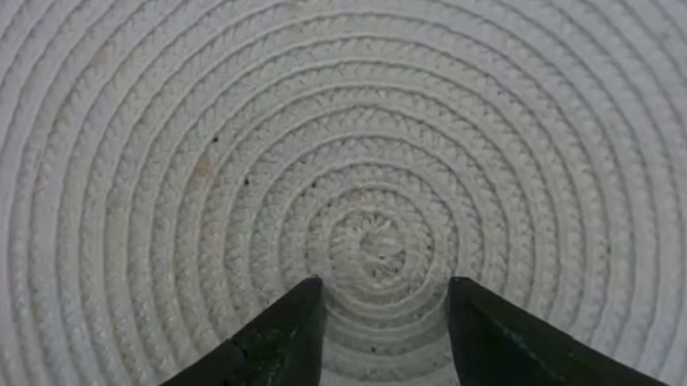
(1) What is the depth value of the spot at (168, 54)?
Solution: Roughly 108 millimetres.
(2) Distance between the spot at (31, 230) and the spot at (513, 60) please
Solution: Roughly 116 millimetres.
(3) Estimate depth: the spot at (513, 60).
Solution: Roughly 105 millimetres.
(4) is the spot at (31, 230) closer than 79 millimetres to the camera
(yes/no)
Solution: No.
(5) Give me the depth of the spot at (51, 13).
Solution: Roughly 109 millimetres.
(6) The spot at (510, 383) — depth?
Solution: Roughly 73 millimetres.
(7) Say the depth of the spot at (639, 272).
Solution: Roughly 103 millimetres.
